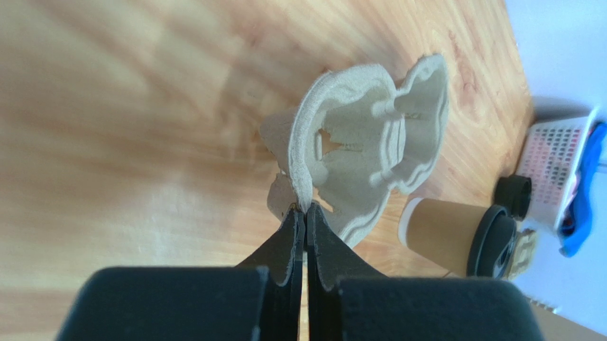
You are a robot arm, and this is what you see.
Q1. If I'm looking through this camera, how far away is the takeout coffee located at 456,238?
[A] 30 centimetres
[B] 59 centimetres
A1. A

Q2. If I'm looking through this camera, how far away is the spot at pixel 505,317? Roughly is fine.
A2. 3 centimetres

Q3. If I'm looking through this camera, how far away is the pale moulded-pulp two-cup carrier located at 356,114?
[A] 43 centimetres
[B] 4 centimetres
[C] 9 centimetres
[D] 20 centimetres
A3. D

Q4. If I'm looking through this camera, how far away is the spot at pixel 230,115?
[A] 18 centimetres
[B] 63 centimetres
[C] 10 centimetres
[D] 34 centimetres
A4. A

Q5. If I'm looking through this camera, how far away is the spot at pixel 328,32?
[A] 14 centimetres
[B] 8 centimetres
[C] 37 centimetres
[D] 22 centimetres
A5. D

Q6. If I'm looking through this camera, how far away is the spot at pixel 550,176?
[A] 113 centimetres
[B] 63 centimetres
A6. B

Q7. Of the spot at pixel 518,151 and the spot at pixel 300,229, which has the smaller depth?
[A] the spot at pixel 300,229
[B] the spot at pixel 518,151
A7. A

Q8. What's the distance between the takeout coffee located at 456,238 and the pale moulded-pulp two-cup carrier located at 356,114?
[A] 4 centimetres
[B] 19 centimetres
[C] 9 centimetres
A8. B

